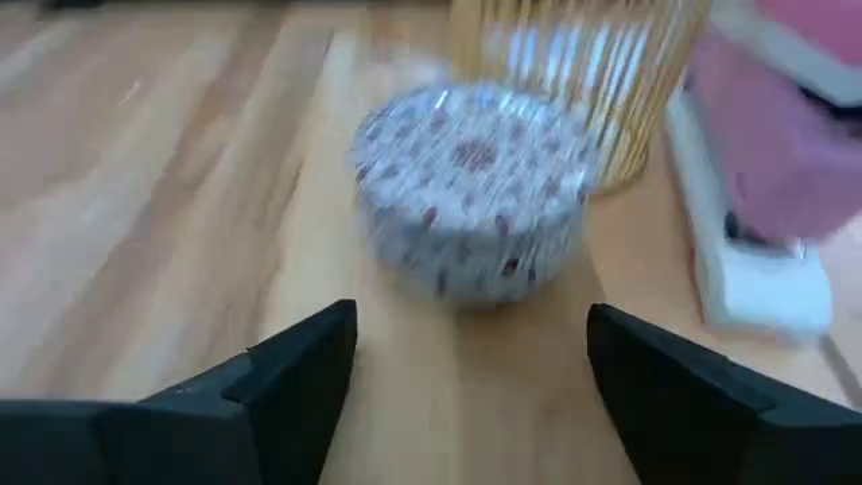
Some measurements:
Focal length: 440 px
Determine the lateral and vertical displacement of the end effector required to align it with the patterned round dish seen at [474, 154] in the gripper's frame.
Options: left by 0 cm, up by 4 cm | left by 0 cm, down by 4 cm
left by 0 cm, up by 4 cm
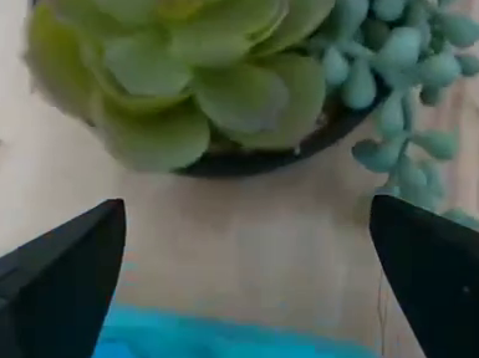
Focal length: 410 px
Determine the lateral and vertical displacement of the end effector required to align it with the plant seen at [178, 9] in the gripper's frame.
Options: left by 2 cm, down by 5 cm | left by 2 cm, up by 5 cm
left by 2 cm, up by 5 cm
